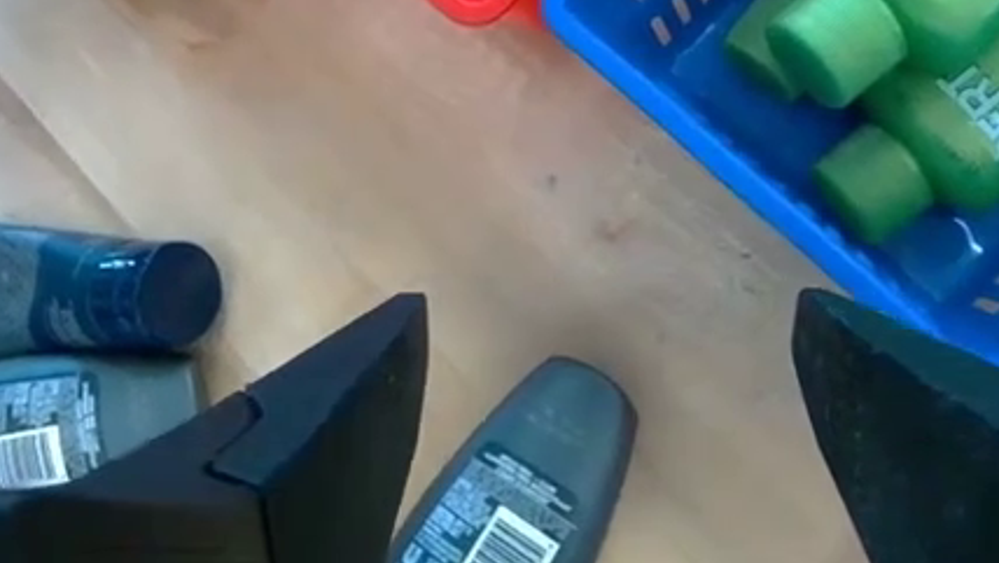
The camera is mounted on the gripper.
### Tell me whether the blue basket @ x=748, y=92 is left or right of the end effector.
Right.

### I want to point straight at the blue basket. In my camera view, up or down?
Up.

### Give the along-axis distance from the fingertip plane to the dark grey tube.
3.5 inches.

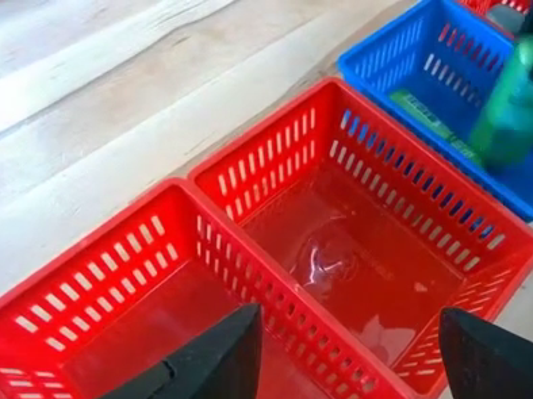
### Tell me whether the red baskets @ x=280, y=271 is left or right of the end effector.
Left.

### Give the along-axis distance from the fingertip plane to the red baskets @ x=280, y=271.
3.2 inches.

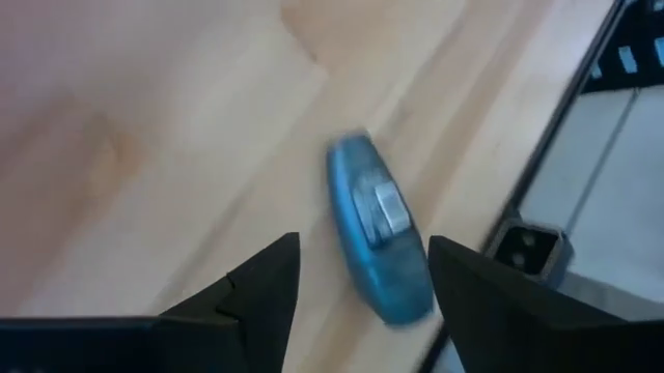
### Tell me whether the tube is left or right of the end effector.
Right.

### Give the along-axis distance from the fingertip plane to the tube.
2.3 inches.

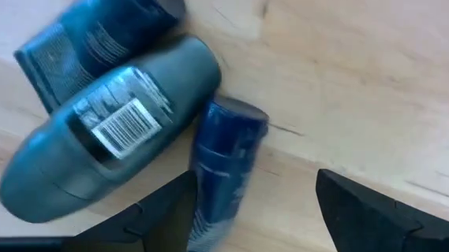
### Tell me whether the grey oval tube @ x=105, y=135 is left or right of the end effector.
Left.

